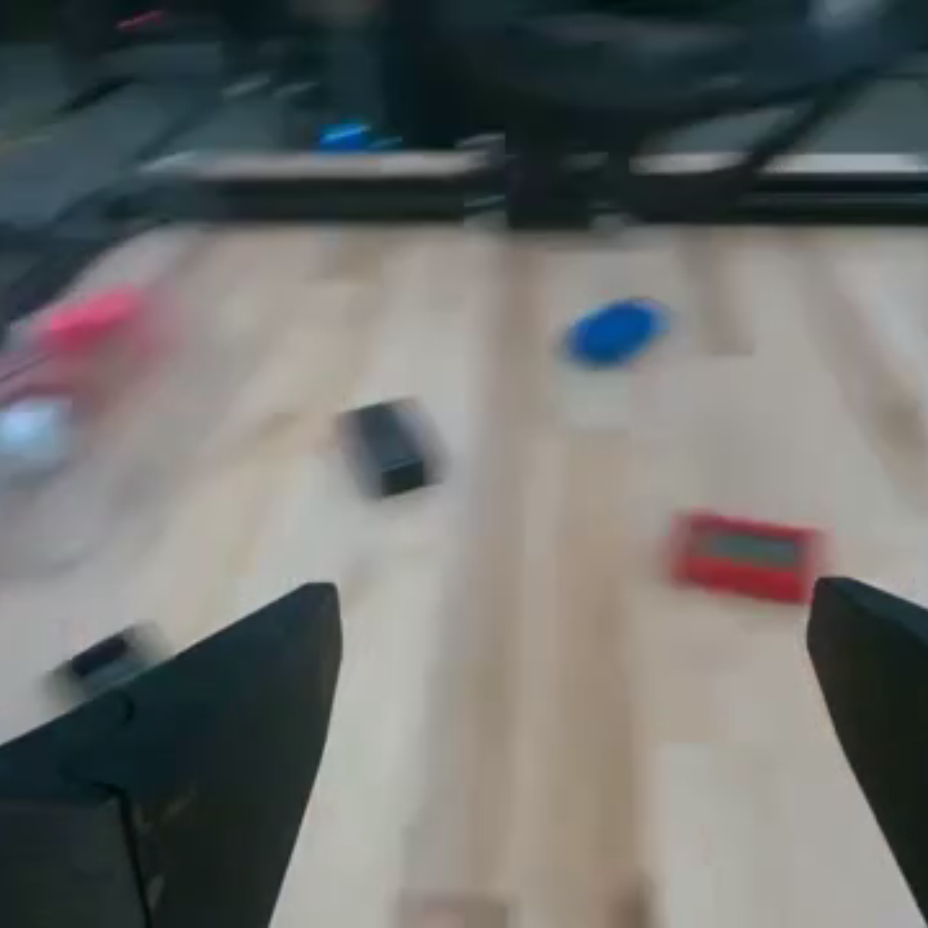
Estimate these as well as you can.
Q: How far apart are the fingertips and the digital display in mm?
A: Approx. 281 mm
